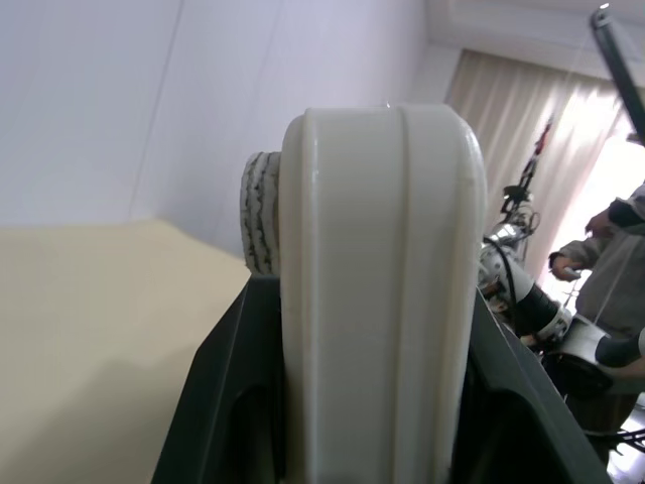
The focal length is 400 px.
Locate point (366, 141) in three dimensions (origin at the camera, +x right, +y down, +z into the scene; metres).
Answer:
(0.007, -0.016, 0.062)

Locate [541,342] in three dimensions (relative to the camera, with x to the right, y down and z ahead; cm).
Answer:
(23.3, 10.5, 41.8)

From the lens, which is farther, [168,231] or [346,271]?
[168,231]

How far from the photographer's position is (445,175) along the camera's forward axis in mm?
60

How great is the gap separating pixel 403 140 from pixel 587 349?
45.9 cm

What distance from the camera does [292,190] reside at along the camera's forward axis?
62mm

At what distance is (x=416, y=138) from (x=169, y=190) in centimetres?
85.5

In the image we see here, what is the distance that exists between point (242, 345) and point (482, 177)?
0.05 meters

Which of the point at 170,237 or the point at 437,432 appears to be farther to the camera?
the point at 170,237

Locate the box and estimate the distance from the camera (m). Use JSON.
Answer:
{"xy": [379, 301], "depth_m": 0.060}

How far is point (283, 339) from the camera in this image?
2.46 inches

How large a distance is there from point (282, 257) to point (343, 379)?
2.1 cm

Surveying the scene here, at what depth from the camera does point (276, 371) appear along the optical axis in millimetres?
60

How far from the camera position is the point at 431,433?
60 millimetres

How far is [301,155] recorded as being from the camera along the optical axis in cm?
6.2

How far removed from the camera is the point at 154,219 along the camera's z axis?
0.84m

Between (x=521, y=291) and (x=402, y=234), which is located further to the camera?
(x=521, y=291)

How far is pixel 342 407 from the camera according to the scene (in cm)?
6.0
